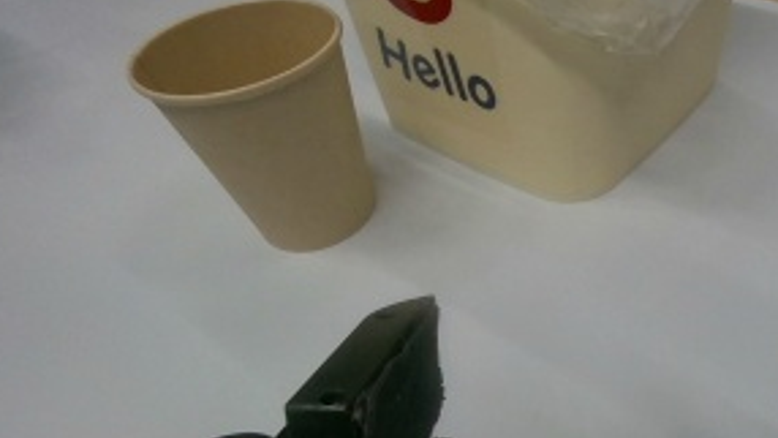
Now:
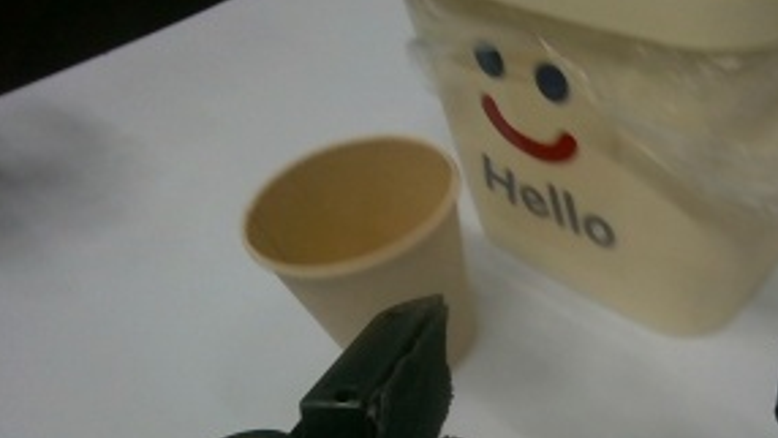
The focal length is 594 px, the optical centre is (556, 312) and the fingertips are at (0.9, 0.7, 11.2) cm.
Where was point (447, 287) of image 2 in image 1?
[337, 143]
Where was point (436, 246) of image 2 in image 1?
[320, 83]
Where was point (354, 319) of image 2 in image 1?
[242, 158]
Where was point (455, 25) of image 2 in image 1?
out of view
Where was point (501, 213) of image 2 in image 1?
[399, 92]
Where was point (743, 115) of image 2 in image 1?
out of view
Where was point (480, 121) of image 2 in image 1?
out of view
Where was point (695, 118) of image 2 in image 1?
out of view
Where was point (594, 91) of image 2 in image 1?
out of view
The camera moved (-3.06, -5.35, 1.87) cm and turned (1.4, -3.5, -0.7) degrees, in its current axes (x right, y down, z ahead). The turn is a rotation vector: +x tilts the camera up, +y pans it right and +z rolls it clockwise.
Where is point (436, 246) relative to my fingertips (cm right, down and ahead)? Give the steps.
Match in image 1: (320, 83)
Lens distortion: small
Without the rotation = (320, 83) rotated by (-1.4, 3.5, 0.7) degrees = (366, 102)
Shift in y = 102 - 246 = -144 px
Pixels from centre = 102 - 312 = -210 px
Depth = (focal length × move down - pixels from centre × move ahead) / shift = (594 × (-5.35) - (-210) × 1.87) / (-144) = (-3177.9 - (-392.7)) / (-144) = -2785.2 / (-144) = 19.3 cm
Right of the camera = (x - centre x) × depth / focal length = (436 - 556) × 19.3 / 594 = -3.9 cm
Down from the camera = (y - centre y) × depth / focal length = (246 - 312) × 19.3 / 594 = -2.1 cm
Offset = (right, down, depth) - fingertips = (-3.9, -2.1, 19.3) - (0.9, 0.7, 11.2) = (-4.8, -2.8, 8.1) cm
Is that point where the fingertips would close? no
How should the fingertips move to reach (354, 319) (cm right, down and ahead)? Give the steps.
Match in image 1: (242, 158)
Lens distortion: small
Without the rotation = (242, 158) rotated by (-1.4, 3.5, 0.7) degrees = (290, 174)
Shift in y = 174 - 319 = -145 px
Pixels from centre = 174 - 312 = -138 px
Depth = (focal length × move down - pixels from centre × move ahead) / shift = (594 × (-5.35) - (-138) × 1.87) / (-145) = (-3177.9 - (-258.06)) / (-145) = -2919.84 / (-145) = 20.1 cm
Right of the camera = (x - centre x) × depth / focal length = (354 - 556) × 20.1 / 594 = -6.8 cm
Down from the camera = (y - centre y) × depth / focal length = (319 - 312) × 20.1 / 594 = 0.2 cm
Offset = (right, down, depth) - fingertips = (-6.8, 0.2, 20.1) - (0.9, 0.7, 11.2) = (-7.7, -0.5, 8.9) cm
Is that point where the fingertips would close? no
